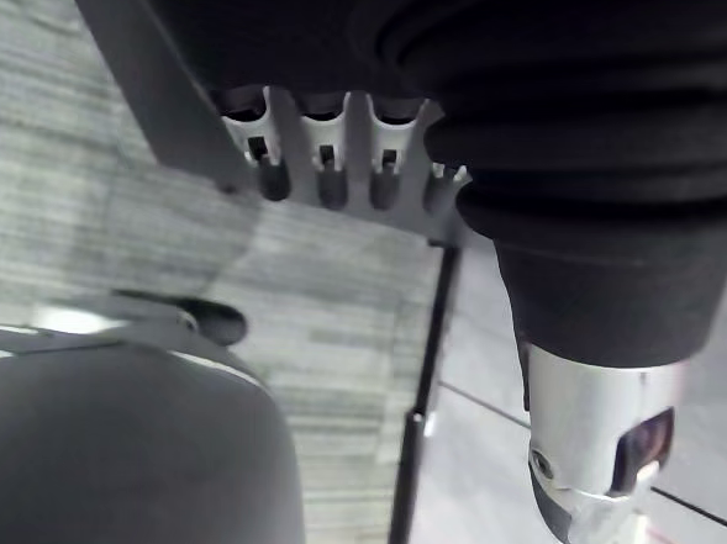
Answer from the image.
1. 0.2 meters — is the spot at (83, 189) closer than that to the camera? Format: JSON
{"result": false}
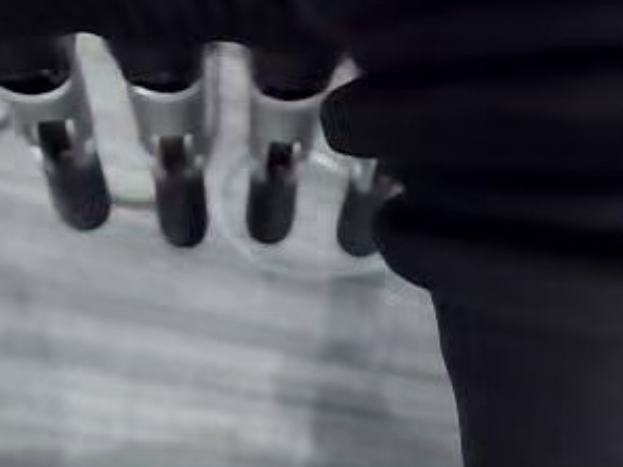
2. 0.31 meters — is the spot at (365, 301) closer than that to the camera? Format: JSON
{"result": false}
